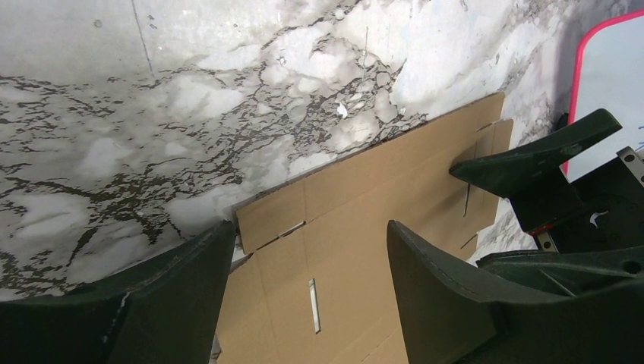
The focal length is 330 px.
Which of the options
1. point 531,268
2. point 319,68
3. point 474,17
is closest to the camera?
point 319,68

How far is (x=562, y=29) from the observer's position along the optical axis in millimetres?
364

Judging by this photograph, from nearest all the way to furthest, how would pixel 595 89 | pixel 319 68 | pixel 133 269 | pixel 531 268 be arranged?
pixel 133 269 → pixel 319 68 → pixel 531 268 → pixel 595 89

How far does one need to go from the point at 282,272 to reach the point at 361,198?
0.07m

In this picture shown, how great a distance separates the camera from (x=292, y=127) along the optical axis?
159 millimetres

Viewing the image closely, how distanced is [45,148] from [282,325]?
0.489 ft

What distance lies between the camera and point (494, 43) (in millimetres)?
267

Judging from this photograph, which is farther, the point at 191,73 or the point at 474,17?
the point at 474,17

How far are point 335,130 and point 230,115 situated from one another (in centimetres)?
6.1

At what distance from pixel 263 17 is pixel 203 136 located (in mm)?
54

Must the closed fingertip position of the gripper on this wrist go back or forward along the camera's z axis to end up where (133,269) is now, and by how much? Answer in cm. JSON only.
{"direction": "back", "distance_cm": 5.9}

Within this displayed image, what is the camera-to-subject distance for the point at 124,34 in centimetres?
10.4

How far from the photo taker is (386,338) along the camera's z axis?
0.30 metres

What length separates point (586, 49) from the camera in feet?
1.18

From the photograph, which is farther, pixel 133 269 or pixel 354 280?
pixel 354 280

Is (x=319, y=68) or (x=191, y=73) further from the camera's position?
(x=319, y=68)

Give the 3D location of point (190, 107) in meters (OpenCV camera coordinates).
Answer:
(-0.051, -0.030, 0.125)

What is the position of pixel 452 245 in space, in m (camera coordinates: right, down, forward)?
(0.130, 0.061, 0.336)

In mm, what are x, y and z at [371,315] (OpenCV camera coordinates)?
(38, 105, 267)

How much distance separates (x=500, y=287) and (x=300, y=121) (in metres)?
0.12

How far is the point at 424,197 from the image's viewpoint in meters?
0.27

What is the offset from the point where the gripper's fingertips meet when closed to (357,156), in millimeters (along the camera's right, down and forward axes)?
(26, -36, 47)

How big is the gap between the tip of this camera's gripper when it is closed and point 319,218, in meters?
0.04

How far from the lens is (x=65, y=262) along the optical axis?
0.370 feet

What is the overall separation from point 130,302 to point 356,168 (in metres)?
0.15

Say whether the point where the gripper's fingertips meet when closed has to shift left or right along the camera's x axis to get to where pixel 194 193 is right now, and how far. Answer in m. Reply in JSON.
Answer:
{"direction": "left", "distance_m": 0.047}

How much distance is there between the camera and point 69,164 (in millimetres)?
105
